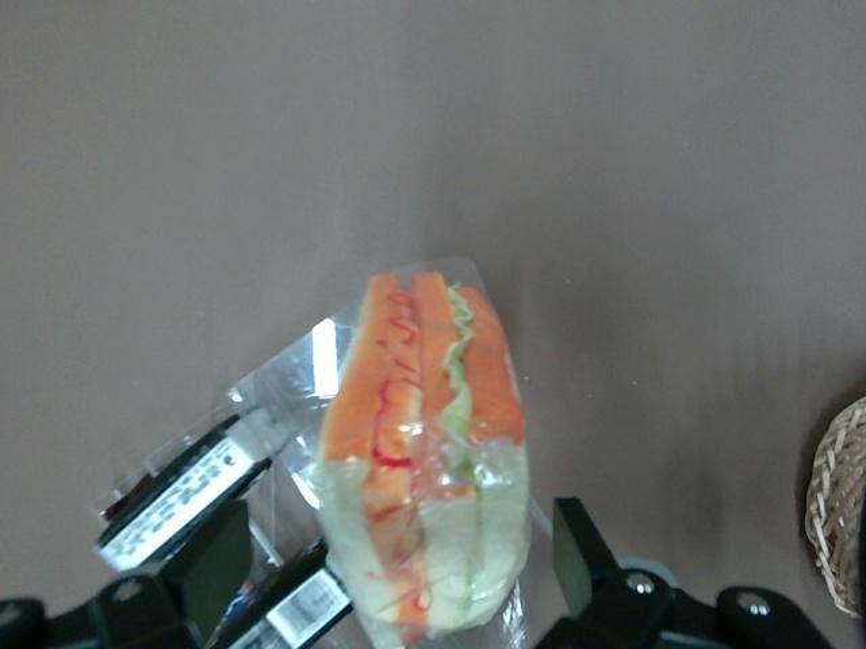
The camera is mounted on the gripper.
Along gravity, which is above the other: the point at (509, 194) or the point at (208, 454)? point at (208, 454)
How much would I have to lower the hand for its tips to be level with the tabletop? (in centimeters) 21.4
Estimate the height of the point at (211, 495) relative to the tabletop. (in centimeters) 13.7
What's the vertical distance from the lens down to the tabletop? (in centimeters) 36.8
